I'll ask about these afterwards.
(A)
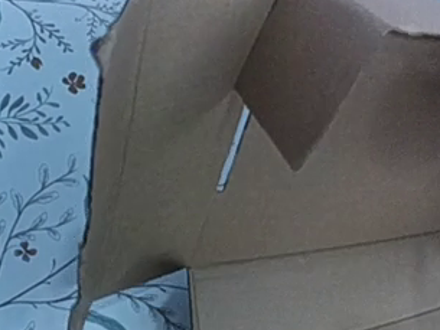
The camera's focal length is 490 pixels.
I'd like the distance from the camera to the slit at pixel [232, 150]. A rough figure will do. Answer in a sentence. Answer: The slit at pixel [232, 150] sits about 23 centimeters away.
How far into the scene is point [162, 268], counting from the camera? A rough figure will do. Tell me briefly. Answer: Approximately 28 centimeters.
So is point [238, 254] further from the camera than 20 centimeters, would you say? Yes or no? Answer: yes
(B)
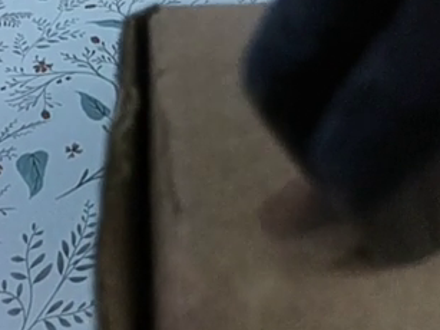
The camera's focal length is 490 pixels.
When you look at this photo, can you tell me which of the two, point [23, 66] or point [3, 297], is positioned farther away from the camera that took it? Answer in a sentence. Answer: Point [23, 66] is the more distant one.
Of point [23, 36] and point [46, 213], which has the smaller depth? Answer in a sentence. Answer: Point [46, 213] is closer.
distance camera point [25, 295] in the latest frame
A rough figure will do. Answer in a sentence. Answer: That's 22 centimeters.
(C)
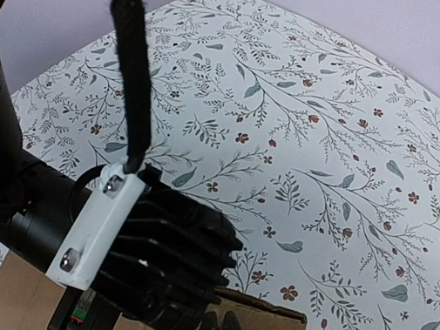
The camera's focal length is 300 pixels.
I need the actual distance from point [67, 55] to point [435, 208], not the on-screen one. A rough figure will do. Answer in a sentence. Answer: I get 72 centimeters.
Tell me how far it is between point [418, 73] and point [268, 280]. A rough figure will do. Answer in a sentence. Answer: That's roughly 44 centimeters.
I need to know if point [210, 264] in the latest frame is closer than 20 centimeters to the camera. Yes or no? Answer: yes
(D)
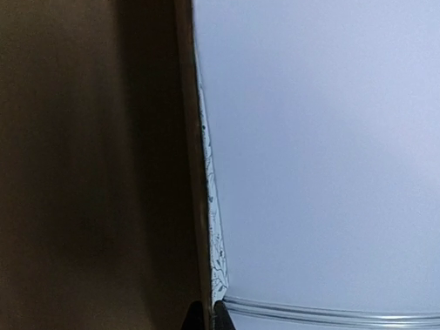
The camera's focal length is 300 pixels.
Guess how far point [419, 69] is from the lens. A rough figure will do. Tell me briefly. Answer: 39 centimeters from the camera.
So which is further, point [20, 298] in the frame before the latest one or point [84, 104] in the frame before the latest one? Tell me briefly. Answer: Probably point [84, 104] in the frame before the latest one.
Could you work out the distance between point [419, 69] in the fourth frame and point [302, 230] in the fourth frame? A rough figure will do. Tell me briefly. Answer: Around 38 centimeters.
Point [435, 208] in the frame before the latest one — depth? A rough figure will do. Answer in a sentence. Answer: Its depth is about 31 centimeters.
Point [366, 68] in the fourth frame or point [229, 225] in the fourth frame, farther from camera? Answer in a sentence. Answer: The farther one is point [229, 225] in the fourth frame.
